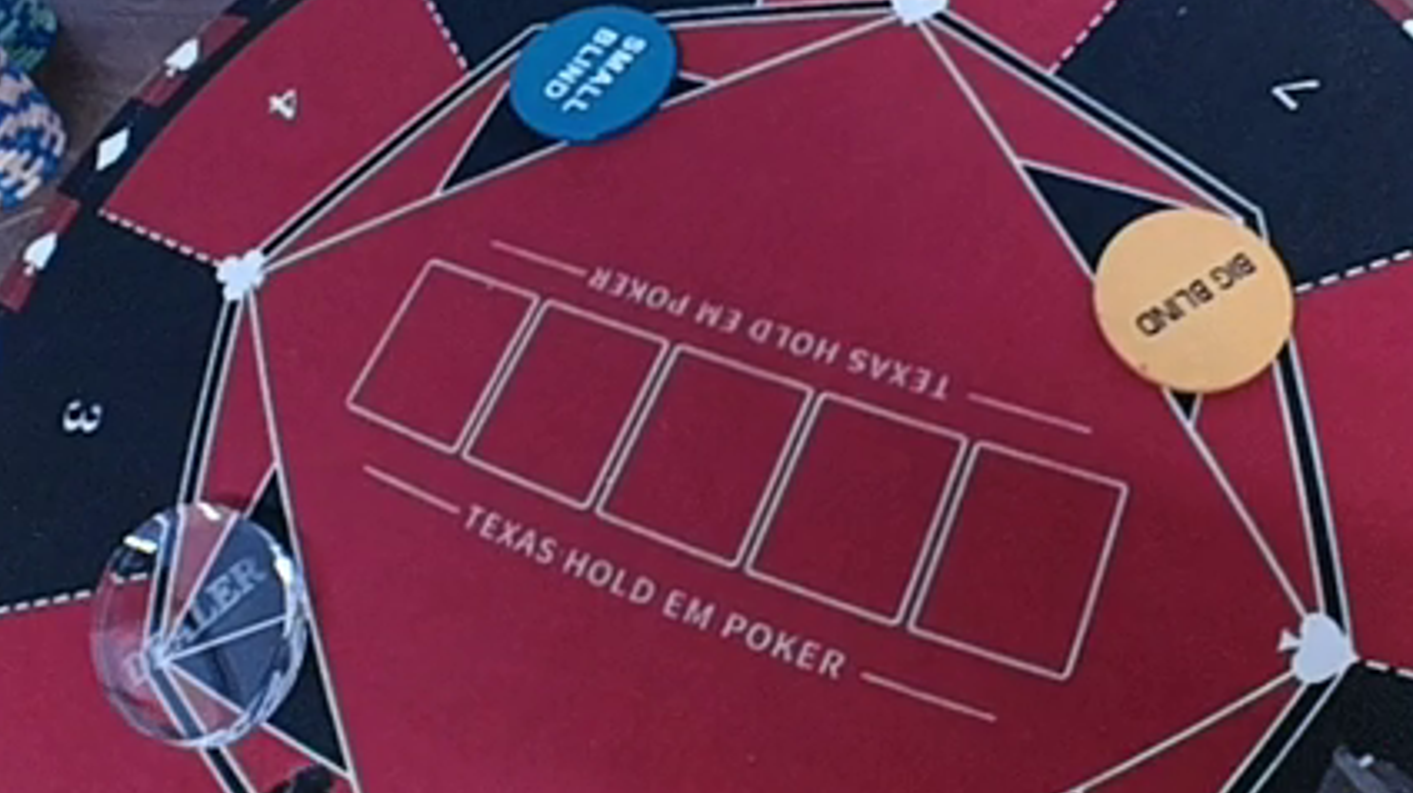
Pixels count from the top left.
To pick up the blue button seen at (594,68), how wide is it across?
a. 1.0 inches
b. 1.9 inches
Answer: b. 1.9 inches
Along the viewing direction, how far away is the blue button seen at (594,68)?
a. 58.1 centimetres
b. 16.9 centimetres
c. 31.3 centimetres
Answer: c. 31.3 centimetres
